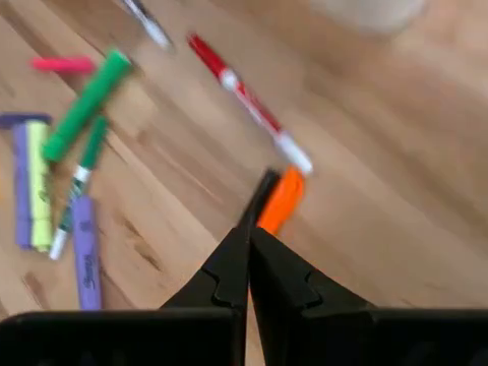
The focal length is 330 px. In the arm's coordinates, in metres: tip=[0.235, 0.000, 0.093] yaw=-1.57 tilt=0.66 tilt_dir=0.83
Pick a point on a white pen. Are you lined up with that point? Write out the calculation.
White pen: pixel (149, 24)
Spot straight below the gripper: (323, 223)
Offset right in the image: about -0.133 m
Offset up in the image: about 0.159 m
Image right, in the arm's axes = (cos(yaw), sin(yaw)) = (cos(-1.57), sin(-1.57)) = (0.001, -1.000)
Image up, in the arm's axes = (-sin(yaw), cos(yaw)) = (1.000, 0.001)
Move = offset right * image right + offset up * image up = -0.133 * (0.001, -1.000) + 0.159 * (1.000, 0.001) = (0.159, 0.133) m
Target = tip + move = (0.235, 0.000) + (0.159, 0.133) = (0.394, 0.133) m
Distance to move = sqrt(0.159^2 + 0.133^2) = 0.207 m
Lined up (within 0.02 m)? 0.207 >= 0.02, so no
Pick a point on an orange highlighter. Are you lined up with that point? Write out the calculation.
Orange highlighter: pixel (286, 196)
Spot straight below the gripper: (323, 223)
Offset right in the image: about -0.021 m
Offset up in the image: about 0.017 m
Image right, in the arm's axes = (cos(yaw), sin(yaw)) = (cos(-1.57), sin(-1.57)) = (0.001, -1.000)
Image up, in the arm's axes = (-sin(yaw), cos(yaw)) = (1.000, 0.001)
Move = offset right * image right + offset up * image up = -0.021 * (0.001, -1.000) + 0.017 * (1.000, 0.001) = (0.017, 0.021) m
Target = tip + move = (0.235, 0.000) + (0.017, 0.021) = (0.252, 0.021) m
Distance to move = sqrt(0.017^2 + 0.021^2) = 0.027 m
Lined up (within 0.02 m)? 0.027 >= 0.02, so no
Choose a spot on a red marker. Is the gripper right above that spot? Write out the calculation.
Red marker: pixel (231, 82)
Spot straight below the gripper: (323, 223)
Offset right in the image: about -0.060 m
Offset up in the image: about 0.098 m
Image right, in the arm's axes = (cos(yaw), sin(yaw)) = (cos(-1.57), sin(-1.57)) = (0.001, -1.000)
Image up, in the arm's axes = (-sin(yaw), cos(yaw)) = (1.000, 0.001)
Move = offset right * image right + offset up * image up = -0.060 * (0.001, -1.000) + 0.098 * (1.000, 0.001) = (0.098, 0.060) m
Target = tip + move = (0.235, 0.000) + (0.098, 0.060) = (0.333, 0.060) m
Distance to move = sqrt(0.098^2 + 0.060^2) = 0.115 m
Lined up (within 0.02 m)? 0.115 >= 0.02, so no
